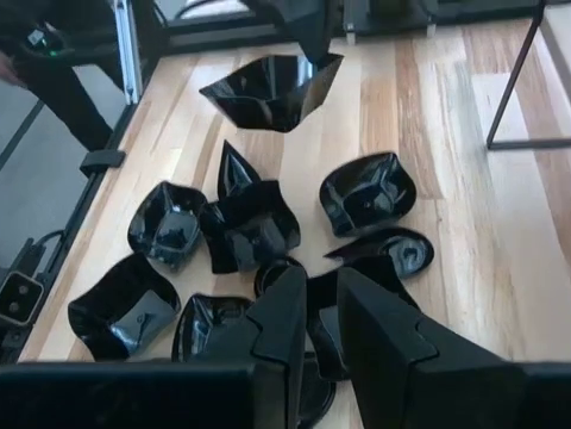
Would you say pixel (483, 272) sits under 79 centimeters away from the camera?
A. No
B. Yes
B. Yes
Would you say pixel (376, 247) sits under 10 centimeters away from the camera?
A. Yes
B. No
B. No
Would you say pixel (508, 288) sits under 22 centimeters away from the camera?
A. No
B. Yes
A. No
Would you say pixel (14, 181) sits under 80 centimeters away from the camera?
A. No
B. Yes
A. No
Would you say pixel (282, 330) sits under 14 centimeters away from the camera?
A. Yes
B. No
A. Yes
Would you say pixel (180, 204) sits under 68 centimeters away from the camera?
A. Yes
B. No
A. Yes
